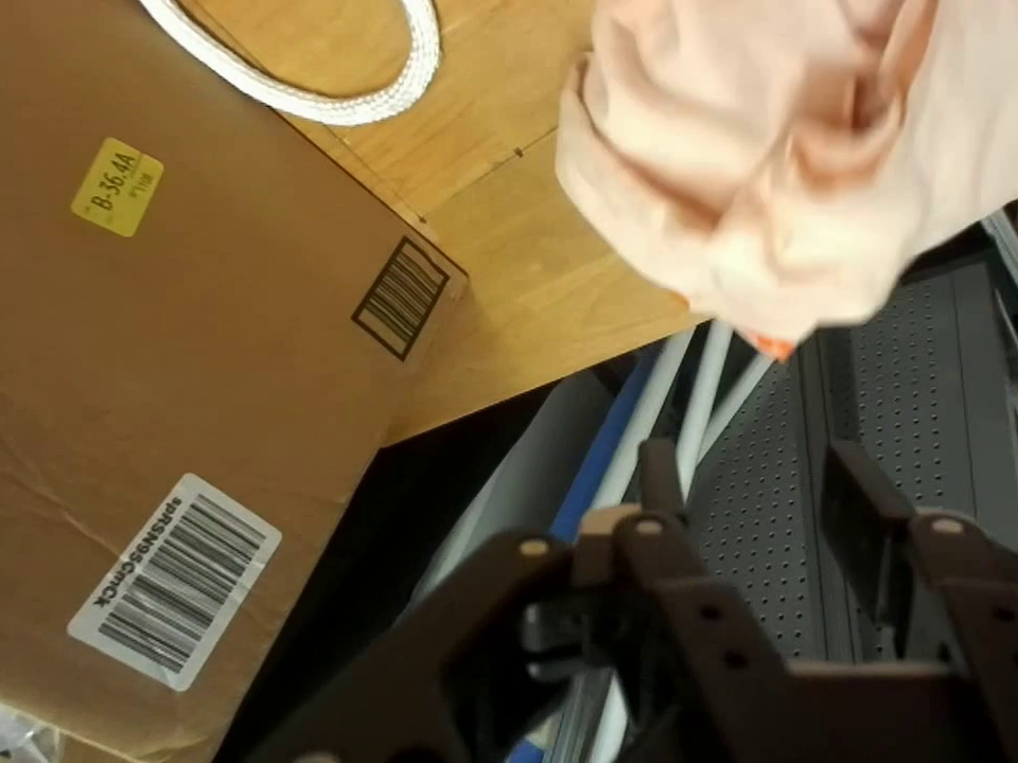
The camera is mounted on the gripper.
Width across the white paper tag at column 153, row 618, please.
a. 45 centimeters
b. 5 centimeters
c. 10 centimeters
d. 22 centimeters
b
